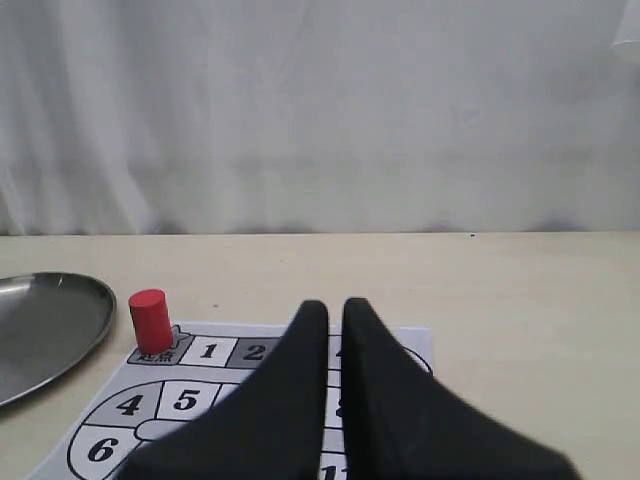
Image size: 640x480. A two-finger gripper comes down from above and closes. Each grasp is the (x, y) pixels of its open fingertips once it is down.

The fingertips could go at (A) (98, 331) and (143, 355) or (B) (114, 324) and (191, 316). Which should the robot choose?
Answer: B

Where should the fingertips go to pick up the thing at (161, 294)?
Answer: [[122, 331], [180, 317]]

